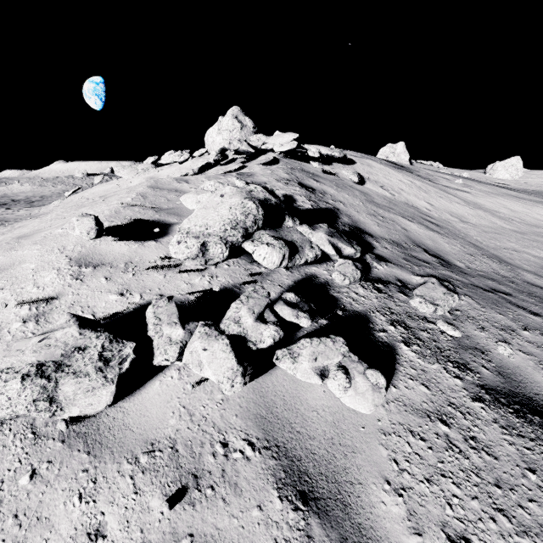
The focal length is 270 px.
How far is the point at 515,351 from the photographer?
3406mm

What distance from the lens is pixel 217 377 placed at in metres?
2.16

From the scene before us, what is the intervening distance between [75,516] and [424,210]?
11.9 metres

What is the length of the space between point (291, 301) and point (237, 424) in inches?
53.5

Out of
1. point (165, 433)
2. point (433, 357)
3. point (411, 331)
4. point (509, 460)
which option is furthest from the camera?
point (411, 331)

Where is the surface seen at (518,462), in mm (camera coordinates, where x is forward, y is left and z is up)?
(2227, -2028, -1569)

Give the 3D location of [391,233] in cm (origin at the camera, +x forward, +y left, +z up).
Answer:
(657, -291, 91)

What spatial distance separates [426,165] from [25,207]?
153 feet

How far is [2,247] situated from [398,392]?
607cm

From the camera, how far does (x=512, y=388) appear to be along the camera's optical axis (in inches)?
114

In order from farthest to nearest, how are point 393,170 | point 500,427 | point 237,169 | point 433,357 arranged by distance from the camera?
point 393,170 > point 237,169 > point 433,357 > point 500,427

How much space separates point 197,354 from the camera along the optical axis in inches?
90.8

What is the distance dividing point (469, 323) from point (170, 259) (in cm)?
432

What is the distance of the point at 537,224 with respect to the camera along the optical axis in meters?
11.7

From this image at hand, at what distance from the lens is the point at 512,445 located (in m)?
2.34

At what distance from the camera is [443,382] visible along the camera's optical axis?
281cm

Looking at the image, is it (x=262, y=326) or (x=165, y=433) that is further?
(x=262, y=326)

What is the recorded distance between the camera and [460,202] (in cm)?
1205

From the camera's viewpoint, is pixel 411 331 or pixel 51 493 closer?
pixel 51 493

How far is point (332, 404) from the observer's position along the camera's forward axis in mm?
2408

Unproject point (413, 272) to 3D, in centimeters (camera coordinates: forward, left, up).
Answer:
(488, -256, -2)

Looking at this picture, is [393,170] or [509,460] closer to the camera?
[509,460]

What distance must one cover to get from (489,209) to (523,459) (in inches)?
546
